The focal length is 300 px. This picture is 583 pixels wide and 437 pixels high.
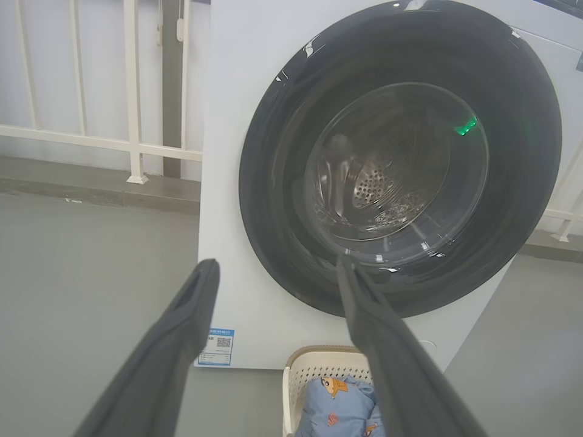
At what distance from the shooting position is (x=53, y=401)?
531 millimetres

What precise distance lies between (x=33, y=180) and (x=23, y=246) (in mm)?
370

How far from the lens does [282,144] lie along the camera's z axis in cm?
40.4

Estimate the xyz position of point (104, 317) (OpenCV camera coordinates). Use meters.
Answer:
(-0.451, 0.239, 0.719)

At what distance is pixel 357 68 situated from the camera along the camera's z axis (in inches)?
14.46

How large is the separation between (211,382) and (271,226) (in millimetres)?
393

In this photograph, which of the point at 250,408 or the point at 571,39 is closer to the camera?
the point at 571,39

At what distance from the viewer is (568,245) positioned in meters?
1.458

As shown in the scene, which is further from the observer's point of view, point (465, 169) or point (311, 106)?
point (465, 169)

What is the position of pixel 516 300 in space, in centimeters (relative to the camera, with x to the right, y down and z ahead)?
(81.5, 29.9, 109.6)

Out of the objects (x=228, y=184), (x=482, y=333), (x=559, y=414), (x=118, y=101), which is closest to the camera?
(x=228, y=184)

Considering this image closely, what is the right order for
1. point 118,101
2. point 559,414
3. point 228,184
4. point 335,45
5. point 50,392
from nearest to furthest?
1. point 335,45
2. point 228,184
3. point 50,392
4. point 559,414
5. point 118,101

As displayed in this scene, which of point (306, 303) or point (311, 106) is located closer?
point (311, 106)

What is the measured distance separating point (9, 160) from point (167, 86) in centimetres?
81.5

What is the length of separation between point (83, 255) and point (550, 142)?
113.6 cm

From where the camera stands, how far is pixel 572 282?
4.137 feet

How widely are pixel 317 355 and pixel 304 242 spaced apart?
0.241 metres

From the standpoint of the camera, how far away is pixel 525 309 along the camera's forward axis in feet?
3.446

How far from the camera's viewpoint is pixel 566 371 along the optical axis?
821mm

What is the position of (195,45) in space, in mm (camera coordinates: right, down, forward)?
(-322, -583, 985)

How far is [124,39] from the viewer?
1.000 metres

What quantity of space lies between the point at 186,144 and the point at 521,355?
1282 millimetres

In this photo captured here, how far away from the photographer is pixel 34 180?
3.678 ft
